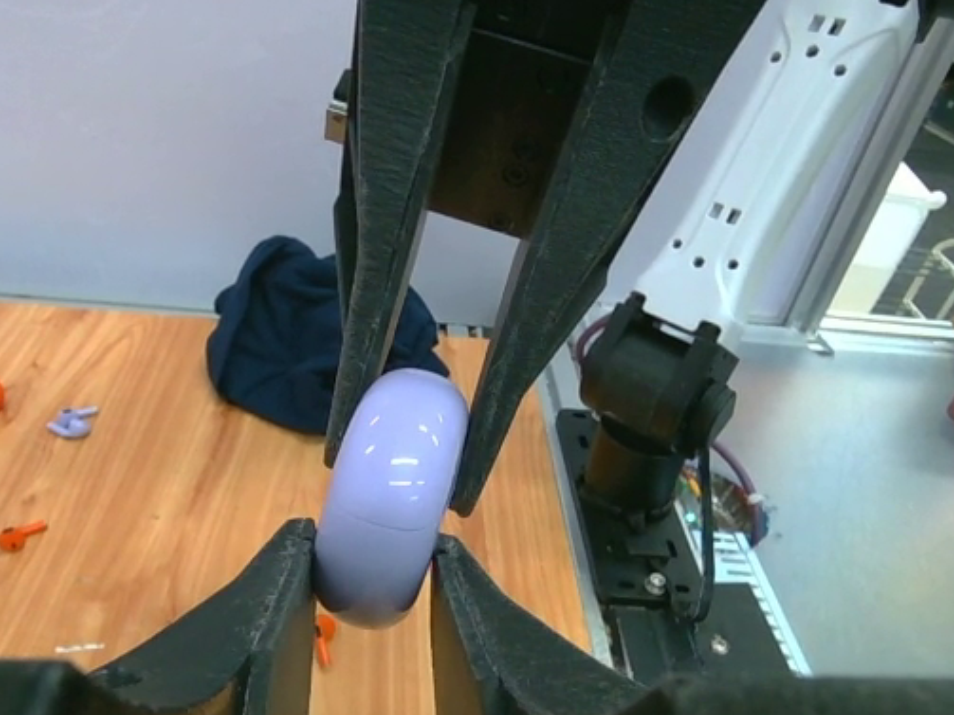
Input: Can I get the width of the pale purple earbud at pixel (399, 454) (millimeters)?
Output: About 20 mm
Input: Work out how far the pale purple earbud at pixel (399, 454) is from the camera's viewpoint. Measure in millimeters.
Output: About 123 mm
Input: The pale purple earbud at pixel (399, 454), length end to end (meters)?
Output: About 0.046 m
